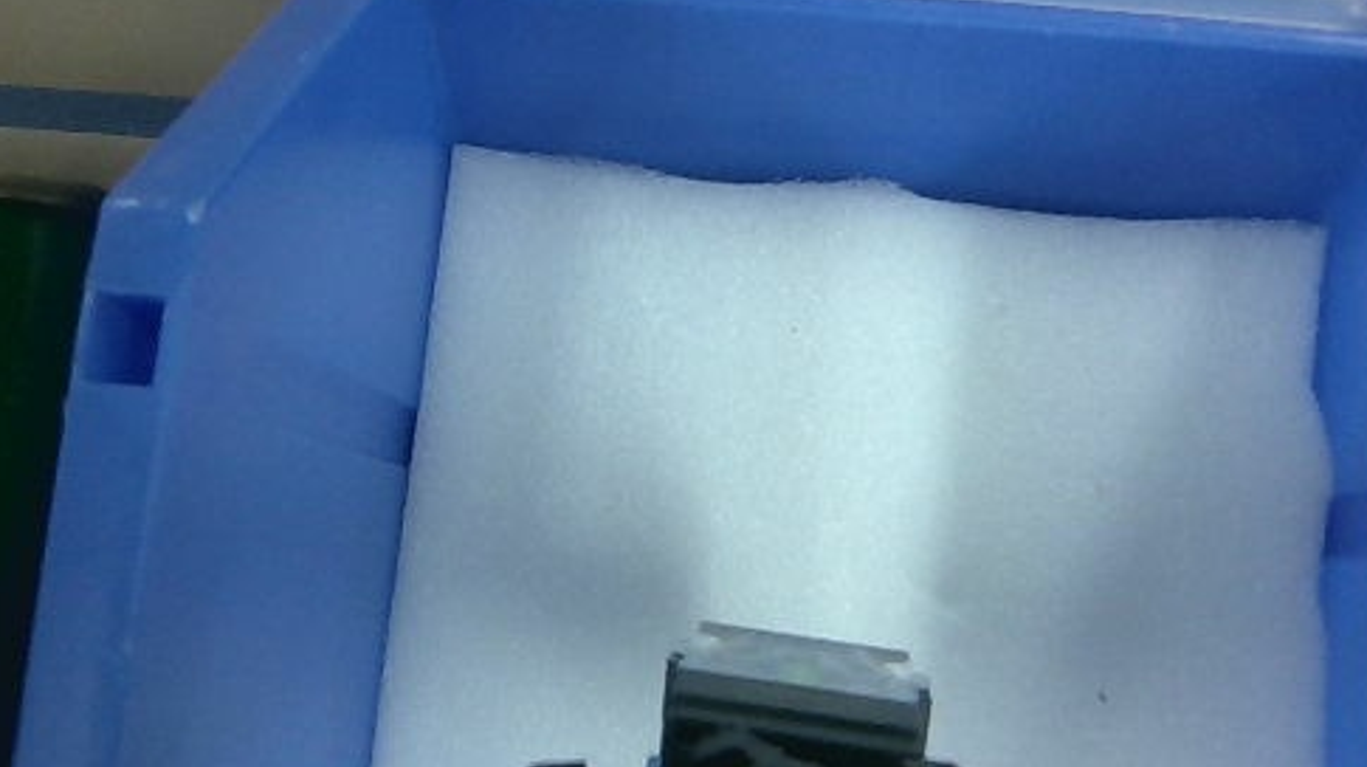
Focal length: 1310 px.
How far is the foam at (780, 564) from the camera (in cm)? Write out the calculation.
True size ≈ 17.0 cm
Opposite edges: (405, 535), (1315, 607)
Size in the image = sqrt((1315 - 405)^2 + (607 - 535)^2) = 913 px
Depth = focal length * true size / size in the image = 1310 * 17.0 / 913 = 24.4 cm
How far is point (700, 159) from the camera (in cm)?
26.0
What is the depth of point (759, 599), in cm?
24.5
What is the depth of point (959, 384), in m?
0.250
